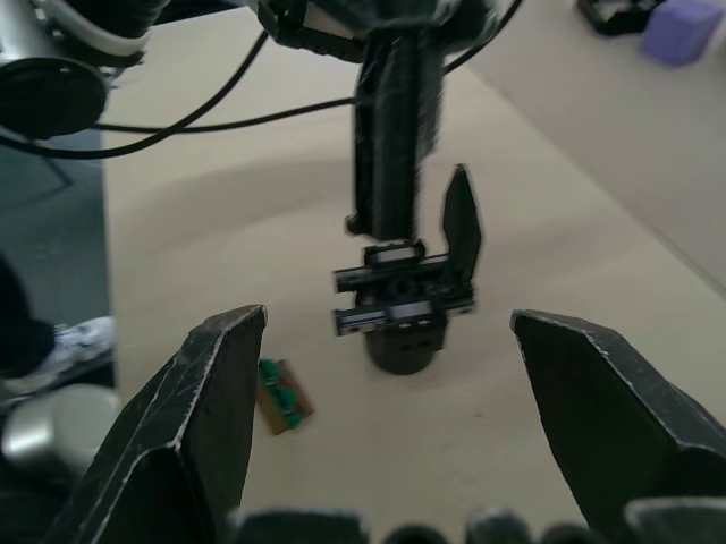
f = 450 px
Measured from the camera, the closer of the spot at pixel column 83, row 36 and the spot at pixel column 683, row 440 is the spot at pixel column 683, row 440.
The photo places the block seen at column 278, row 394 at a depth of 257 mm.
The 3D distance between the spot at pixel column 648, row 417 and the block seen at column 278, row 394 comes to 221 mm.
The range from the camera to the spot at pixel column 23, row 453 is 353 mm.
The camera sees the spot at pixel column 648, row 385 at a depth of 65 mm.
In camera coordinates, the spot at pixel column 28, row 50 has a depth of 220 mm.
